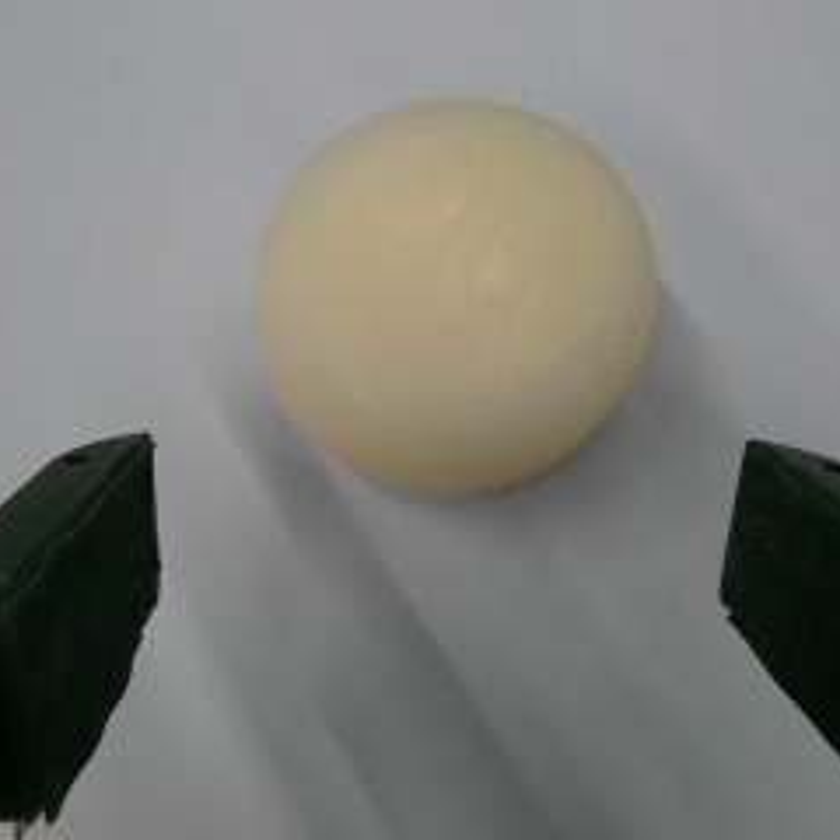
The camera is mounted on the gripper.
Looking through the camera, the smooth cream ball at (456, 292) is about 5 inches away.
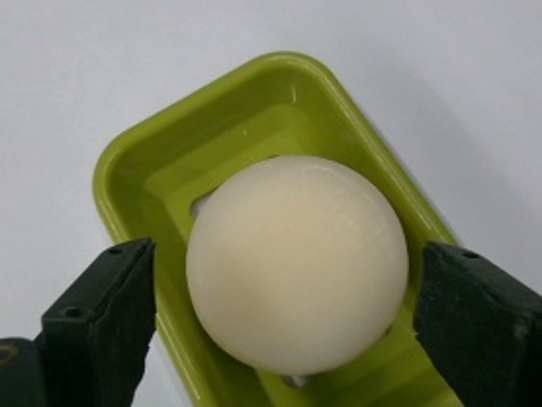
Looking through the camera, the green tray at (274, 110) is about 6 inches away.
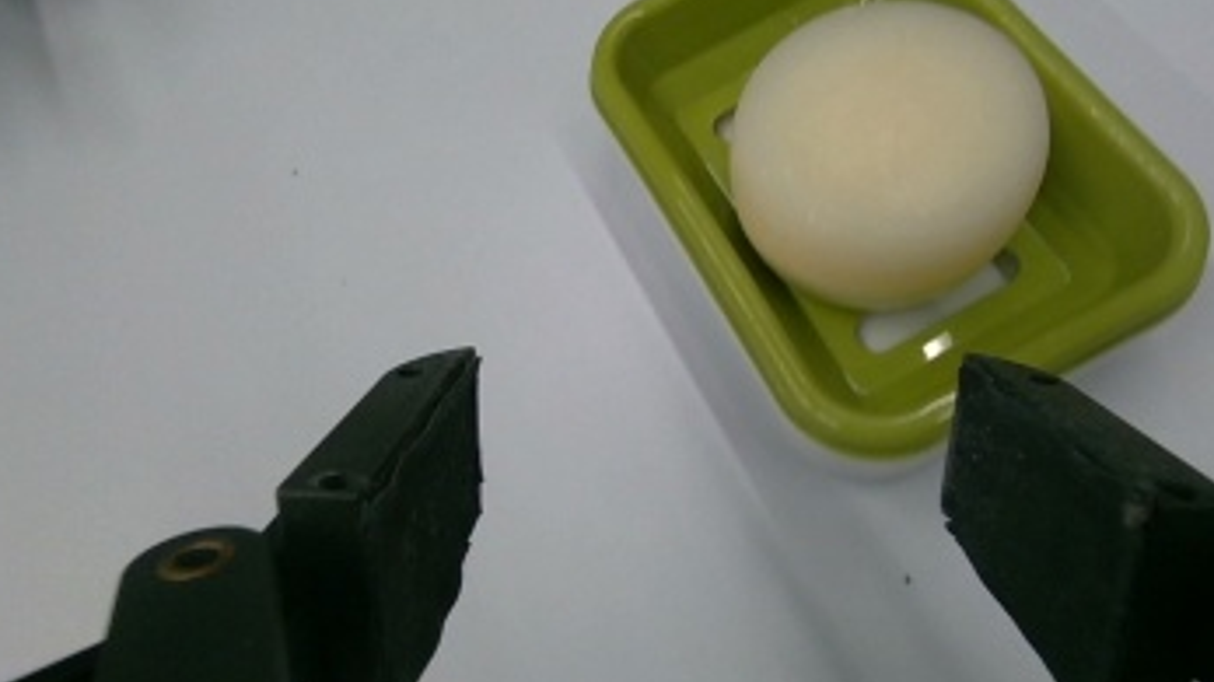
Looking through the camera, the green tray at (1100, 264) is about 7 inches away.
